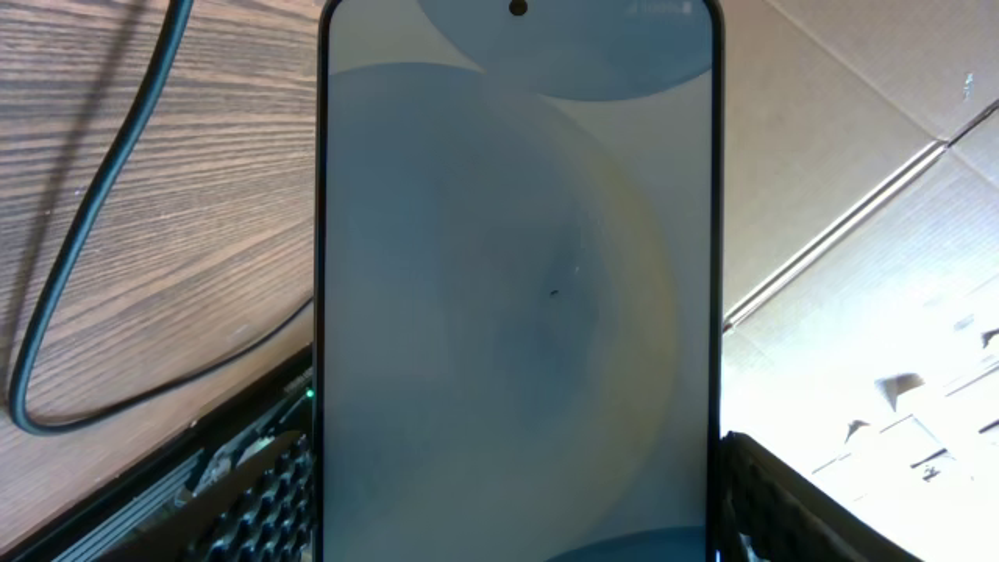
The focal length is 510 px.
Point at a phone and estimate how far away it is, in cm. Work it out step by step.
Position in the image: (519, 139)
Opposite edges: (317, 281), (718, 281)
Span in pixels = 718 − 317 = 401 px
True span ≈ 7.4 cm
Distance = focal length × true span ÷ span in pixels = 510 × 7.4 ÷ 401 = 9.4 cm
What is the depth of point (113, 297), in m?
0.20
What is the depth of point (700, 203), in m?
0.09
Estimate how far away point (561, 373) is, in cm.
9.5
